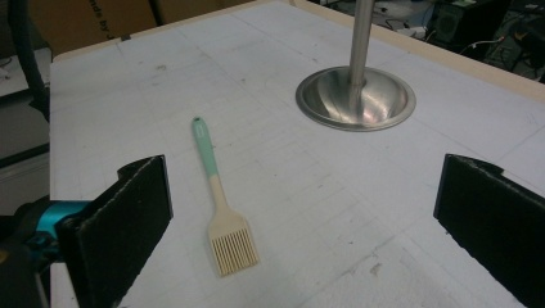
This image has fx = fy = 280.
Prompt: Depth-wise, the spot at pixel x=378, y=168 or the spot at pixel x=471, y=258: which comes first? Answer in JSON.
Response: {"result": "spot at pixel x=471, y=258"}

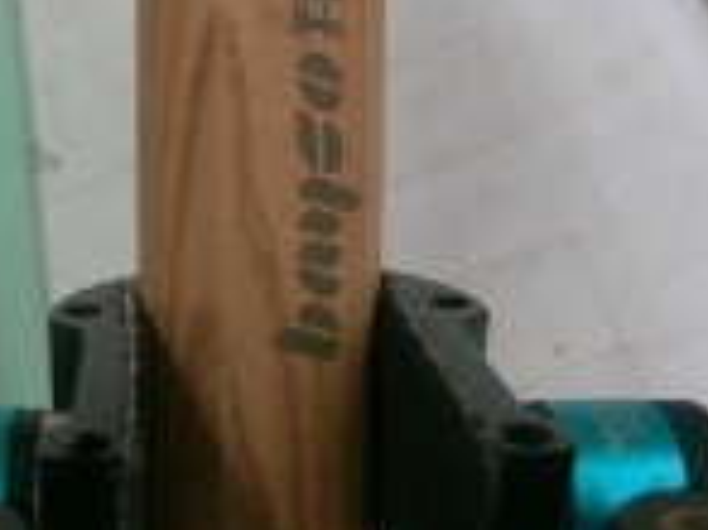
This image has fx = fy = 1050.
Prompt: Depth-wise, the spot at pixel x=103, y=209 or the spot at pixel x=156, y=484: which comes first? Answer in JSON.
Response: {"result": "spot at pixel x=156, y=484"}

